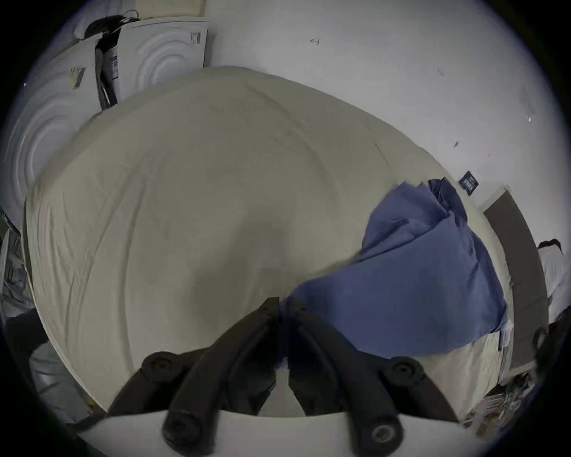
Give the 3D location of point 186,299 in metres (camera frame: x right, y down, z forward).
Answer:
(-0.074, 0.052, 0.105)

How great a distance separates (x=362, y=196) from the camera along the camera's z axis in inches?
8.36

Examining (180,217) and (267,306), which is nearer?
(267,306)

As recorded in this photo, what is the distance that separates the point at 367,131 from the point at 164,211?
20.27 inches

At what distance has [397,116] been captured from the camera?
0.645 meters

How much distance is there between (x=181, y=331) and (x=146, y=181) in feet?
0.529

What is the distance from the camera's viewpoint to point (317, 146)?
0.251 metres

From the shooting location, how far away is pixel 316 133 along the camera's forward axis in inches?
11.03

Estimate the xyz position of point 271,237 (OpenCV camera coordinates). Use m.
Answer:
(-0.012, 0.007, 0.148)

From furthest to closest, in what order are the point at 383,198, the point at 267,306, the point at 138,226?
the point at 383,198 → the point at 138,226 → the point at 267,306

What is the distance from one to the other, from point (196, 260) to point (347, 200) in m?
0.178

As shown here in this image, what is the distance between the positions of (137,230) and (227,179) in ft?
0.347

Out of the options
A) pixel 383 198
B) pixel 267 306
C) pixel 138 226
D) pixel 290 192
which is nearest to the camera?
pixel 267 306

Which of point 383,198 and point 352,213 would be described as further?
point 383,198

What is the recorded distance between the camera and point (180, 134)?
19.6 cm

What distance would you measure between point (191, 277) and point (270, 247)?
0.226ft

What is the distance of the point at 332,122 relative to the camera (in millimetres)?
348

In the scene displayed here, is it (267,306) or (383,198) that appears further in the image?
(383,198)

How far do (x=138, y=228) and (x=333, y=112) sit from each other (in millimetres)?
525

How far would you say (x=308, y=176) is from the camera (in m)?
0.202

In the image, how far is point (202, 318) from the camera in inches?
3.98

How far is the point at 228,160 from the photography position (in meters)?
0.184

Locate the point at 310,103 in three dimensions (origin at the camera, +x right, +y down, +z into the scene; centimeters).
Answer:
(7.2, -37.3, 40.7)
